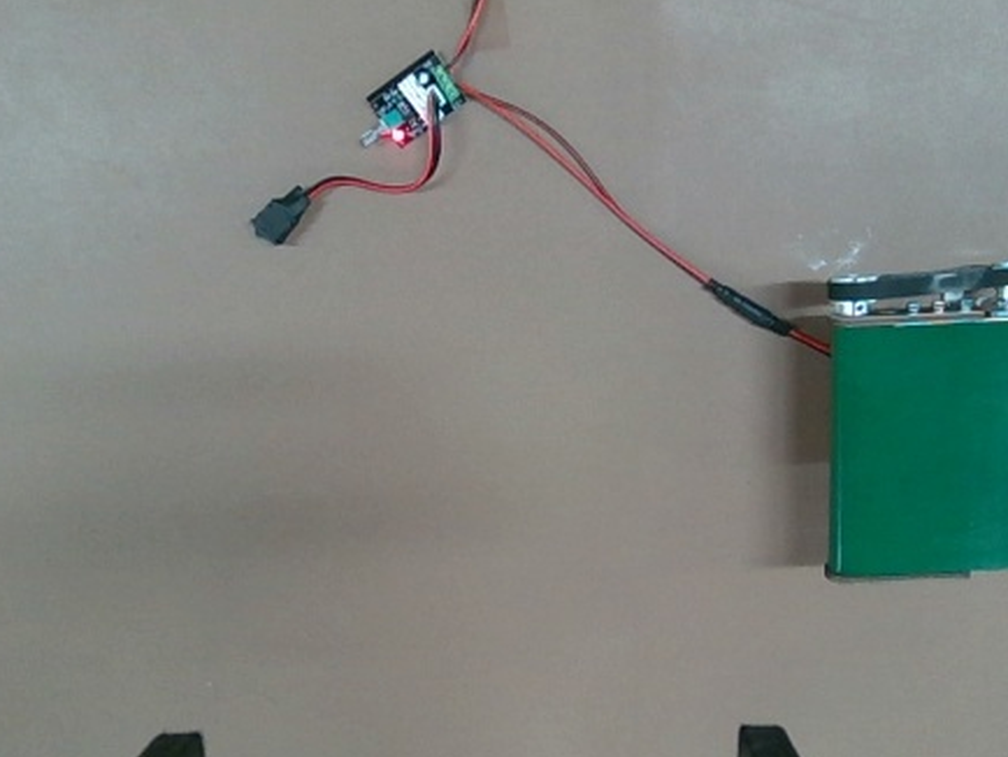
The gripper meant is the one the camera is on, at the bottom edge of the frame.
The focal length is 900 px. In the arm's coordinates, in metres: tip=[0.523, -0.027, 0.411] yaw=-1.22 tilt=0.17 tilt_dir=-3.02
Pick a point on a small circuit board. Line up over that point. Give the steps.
Small circuit board: pixel (400, 103)
Going straight down, the gripper lands at: (542, 341)
Gap right in the image ≈ -0.081 m
Gap up in the image ≈ 0.147 m
Image right, in the arm's axes = (cos(yaw), sin(yaw)) = (cos(-1.22), sin(-1.22)) = (0.344, -0.939)
Image up, in the arm's axes = (-sin(yaw), cos(yaw)) = (0.939, 0.344)
Move = gap right * image right + gap up * image up = -0.081 * (0.344, -0.939) + 0.147 * (0.939, 0.344) = (0.110, 0.127) m
Goal = tip + move = (0.523, -0.027) + (0.110, 0.127) = (0.633, 0.100) m
Distance to move = sqrt(0.110^2 + 0.127^2) = 0.168 m
Lined up before moving (within 0.02 m)? 0.168 >= 0.02, so no
